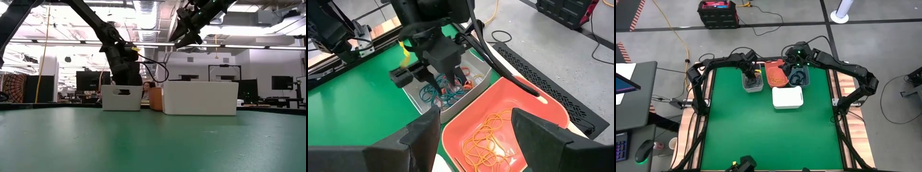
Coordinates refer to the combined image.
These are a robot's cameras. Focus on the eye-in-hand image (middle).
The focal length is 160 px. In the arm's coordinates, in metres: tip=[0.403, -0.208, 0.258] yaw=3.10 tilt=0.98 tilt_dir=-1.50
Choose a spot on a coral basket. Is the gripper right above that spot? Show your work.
Coral basket: at (547, 110)
Where the gripper would land: (489, 166)
Gap right in the image ≈ 0.126 m
Gap up in the image ≈ 0.091 m
Image right, in the arm's axes = (cos(yaw), sin(yaw)) = (cos(3.10), sin(3.10)) = (-0.999, 0.042)
Image up, in the arm's axes = (-sin(yaw), cos(yaw)) = (-0.042, -0.999)
Move = gap right × image right + gap up × image up = 0.126 × (-0.999, 0.042) + 0.091 × (-0.042, -0.999) = (-0.130, -0.086) m
Goal = tip + move = (0.403, -0.208) + (-0.130, -0.086) = (0.273, -0.294) m
Distance to move = √((-0.130)² + (-0.086)²) = 0.156 m
Lined up (within 0.02 m)? 0.156 ≥ 0.02, so no
